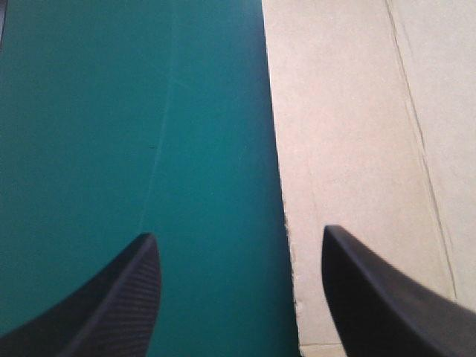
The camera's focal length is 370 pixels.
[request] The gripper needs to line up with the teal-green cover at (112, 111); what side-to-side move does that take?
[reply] Left: 11.0 cm.
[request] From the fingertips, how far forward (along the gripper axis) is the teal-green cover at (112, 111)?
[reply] 22.7 cm.
